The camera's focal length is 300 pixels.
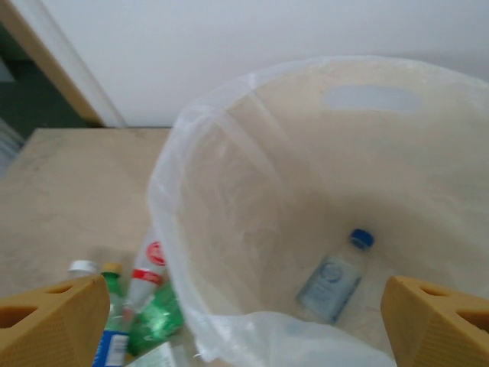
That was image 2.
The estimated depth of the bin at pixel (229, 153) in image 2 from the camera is 28.1 cm.
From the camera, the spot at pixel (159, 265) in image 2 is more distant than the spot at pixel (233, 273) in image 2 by 16.6 cm.
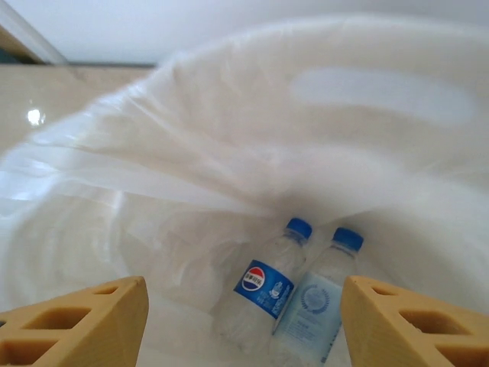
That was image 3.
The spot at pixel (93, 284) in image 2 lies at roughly 8.7 cm from the camera.
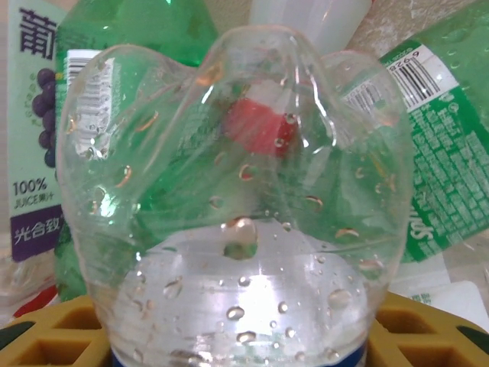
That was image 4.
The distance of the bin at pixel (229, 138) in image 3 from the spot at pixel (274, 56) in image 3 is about 6.0 cm.
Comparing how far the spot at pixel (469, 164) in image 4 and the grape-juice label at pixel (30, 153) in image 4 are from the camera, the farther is the grape-juice label at pixel (30, 153) in image 4.
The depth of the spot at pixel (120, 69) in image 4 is 8.6 cm.
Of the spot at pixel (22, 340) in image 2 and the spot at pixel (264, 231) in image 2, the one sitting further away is the spot at pixel (264, 231) in image 2.
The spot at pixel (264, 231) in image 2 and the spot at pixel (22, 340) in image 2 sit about 36.1 cm from each other.
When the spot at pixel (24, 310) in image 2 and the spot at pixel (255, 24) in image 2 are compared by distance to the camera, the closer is the spot at pixel (24, 310) in image 2.
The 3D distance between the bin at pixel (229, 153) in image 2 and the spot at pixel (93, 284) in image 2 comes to 20.4 cm.
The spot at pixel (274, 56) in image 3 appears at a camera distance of 14.0 cm.
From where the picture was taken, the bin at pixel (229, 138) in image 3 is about 18.6 cm away.
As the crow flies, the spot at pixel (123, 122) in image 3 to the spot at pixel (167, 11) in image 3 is 36.8 cm.
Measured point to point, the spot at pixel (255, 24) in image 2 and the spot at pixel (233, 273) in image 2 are 39.3 cm apart.
